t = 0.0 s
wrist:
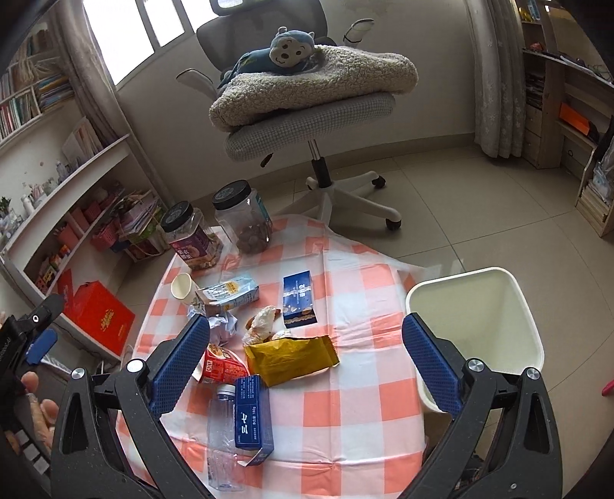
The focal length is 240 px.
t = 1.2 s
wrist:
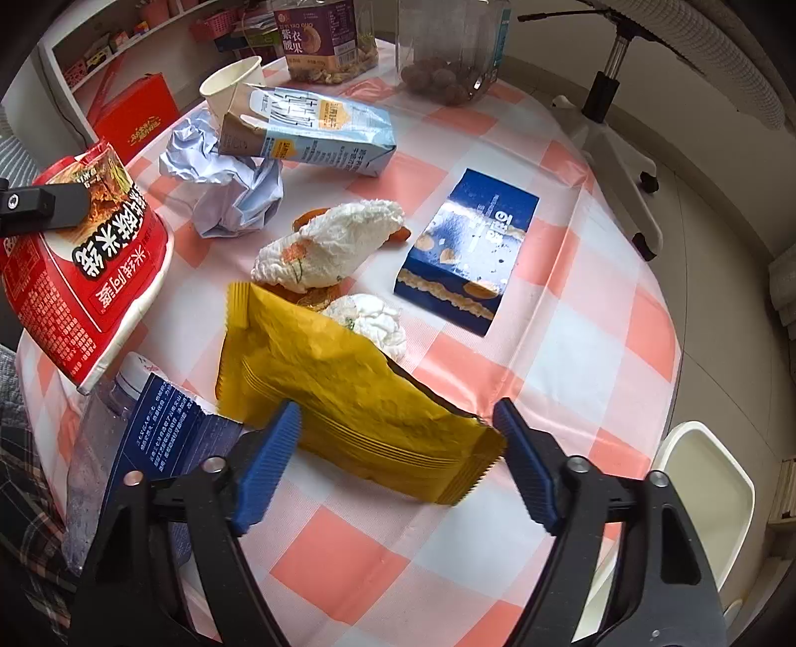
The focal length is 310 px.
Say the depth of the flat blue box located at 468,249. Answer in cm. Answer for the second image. Looks like 16.7 cm.
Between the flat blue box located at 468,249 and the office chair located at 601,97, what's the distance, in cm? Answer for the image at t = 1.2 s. 59.1 cm or so.
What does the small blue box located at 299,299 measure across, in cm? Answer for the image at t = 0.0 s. The small blue box located at 299,299: about 5.7 cm.
